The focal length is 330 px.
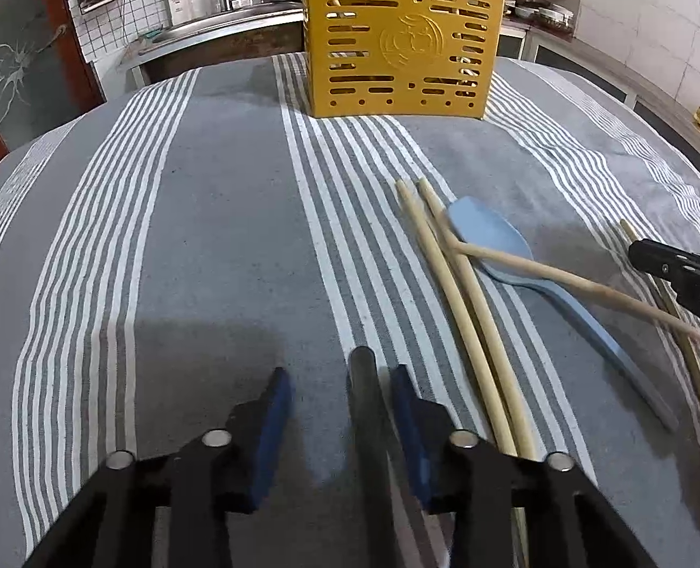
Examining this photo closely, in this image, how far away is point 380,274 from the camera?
14.8cm

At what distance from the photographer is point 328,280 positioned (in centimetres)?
14.6

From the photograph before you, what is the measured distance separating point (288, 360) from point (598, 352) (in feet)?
0.470

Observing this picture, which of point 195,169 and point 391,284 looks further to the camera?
point 195,169

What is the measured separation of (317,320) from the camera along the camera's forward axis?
0.442ft

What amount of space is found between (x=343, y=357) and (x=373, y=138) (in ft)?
0.525

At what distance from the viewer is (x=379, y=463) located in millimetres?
102

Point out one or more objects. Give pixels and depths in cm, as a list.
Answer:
- dark handle [365,399]: 11.6 cm
- yellow slotted basket [404,44]: 19.8 cm
- blue spoon [484,223]: 15.6 cm

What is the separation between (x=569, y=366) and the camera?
0.396 ft

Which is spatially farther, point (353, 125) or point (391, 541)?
point (353, 125)

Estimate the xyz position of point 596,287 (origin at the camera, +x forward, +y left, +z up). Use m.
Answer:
(0.130, -0.120, 0.000)

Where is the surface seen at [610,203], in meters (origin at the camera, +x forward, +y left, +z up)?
(0.191, -0.200, 0.064)

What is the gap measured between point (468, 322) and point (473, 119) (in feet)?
0.672

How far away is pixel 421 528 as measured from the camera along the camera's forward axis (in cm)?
8.8

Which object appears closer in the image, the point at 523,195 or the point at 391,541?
the point at 391,541

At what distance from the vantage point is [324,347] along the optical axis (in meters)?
0.128

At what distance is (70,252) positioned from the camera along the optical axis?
0.154m

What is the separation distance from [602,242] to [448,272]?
12.2 centimetres
